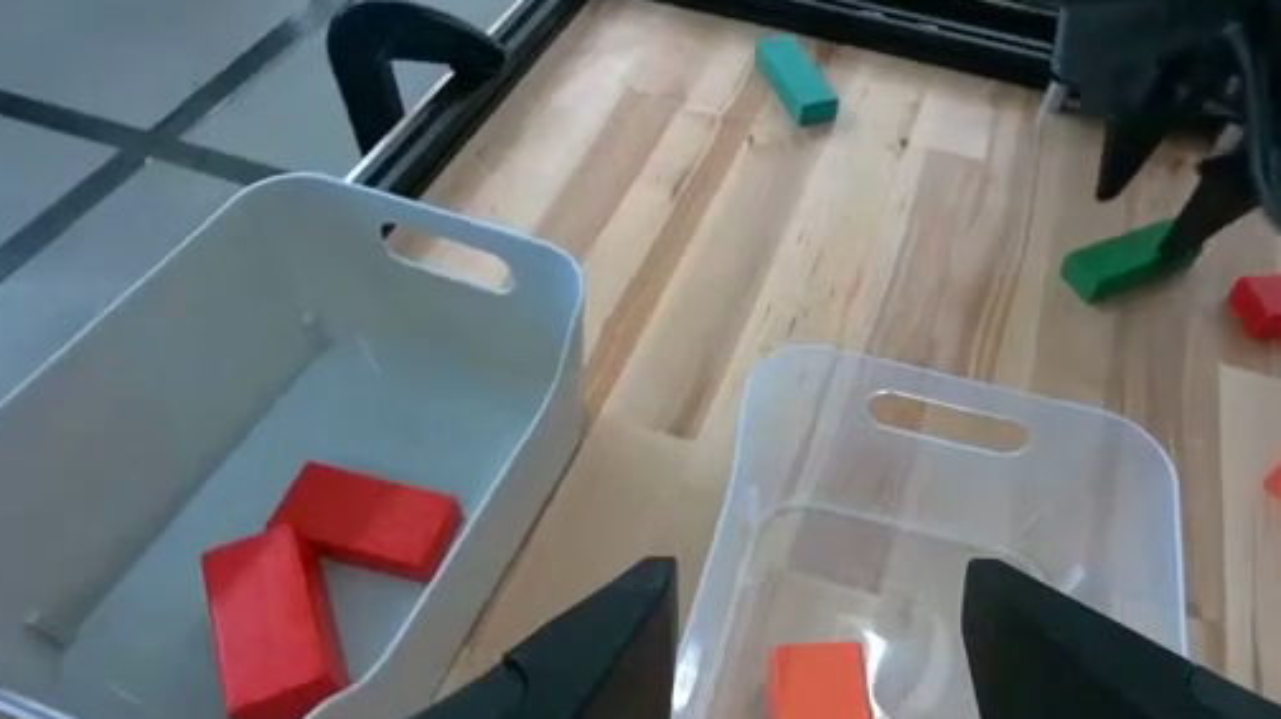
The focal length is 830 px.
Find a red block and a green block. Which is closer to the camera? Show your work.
Red block: at (379, 524), depth ≈ 29.4 cm
Green block: at (801, 90), depth ≈ 47.7 cm
Comparison: 29.4 < 47.7
Answer: red block
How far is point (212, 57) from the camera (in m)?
1.882
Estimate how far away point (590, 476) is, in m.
0.335
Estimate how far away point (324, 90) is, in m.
1.829
